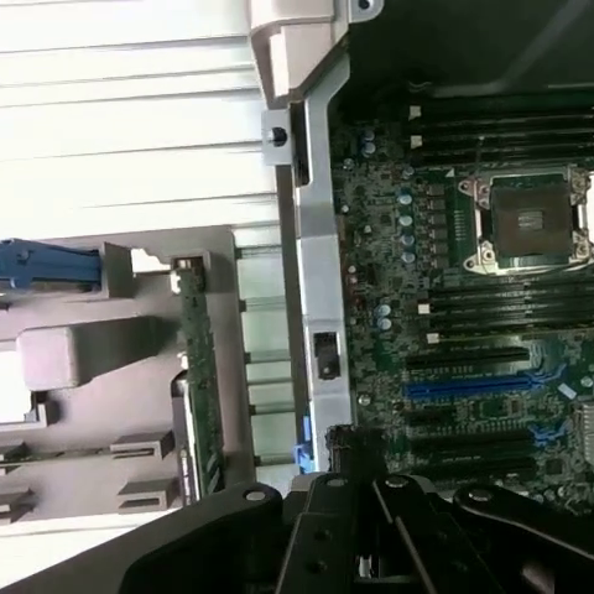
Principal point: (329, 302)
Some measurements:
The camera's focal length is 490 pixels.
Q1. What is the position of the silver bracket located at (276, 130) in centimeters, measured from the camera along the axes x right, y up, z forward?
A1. (-2.3, 7.6, 21.5)

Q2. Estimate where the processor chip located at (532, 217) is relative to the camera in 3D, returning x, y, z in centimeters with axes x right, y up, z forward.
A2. (14.7, 6.2, 35.0)

